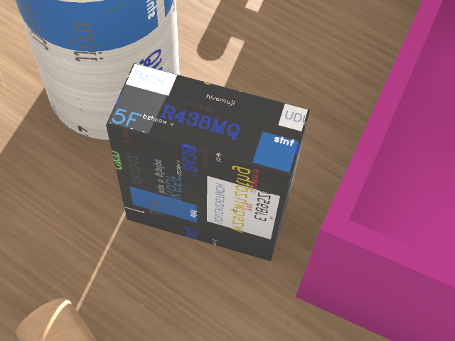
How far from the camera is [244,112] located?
26.2cm

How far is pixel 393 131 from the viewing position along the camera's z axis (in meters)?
0.356

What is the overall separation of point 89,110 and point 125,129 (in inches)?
2.90

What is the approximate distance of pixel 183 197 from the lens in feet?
0.959

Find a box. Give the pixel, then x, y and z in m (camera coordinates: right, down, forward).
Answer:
(205,159), at (-0.008, -0.004, 0.259)

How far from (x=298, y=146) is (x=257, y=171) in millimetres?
17

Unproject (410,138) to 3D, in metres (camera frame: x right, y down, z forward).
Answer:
(0.090, -0.016, 0.354)

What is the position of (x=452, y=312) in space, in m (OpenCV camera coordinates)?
(0.081, 0.051, 0.259)

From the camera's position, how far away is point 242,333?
309mm

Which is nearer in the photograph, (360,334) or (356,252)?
(356,252)

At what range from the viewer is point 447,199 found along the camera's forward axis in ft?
1.113

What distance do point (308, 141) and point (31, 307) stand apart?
0.497 feet

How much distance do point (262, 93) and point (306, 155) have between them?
4.2 centimetres

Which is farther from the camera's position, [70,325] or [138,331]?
[138,331]

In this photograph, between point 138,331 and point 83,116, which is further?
point 83,116

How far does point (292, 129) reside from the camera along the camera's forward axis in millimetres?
259

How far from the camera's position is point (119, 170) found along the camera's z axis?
0.944 ft

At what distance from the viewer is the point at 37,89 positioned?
36.5 cm
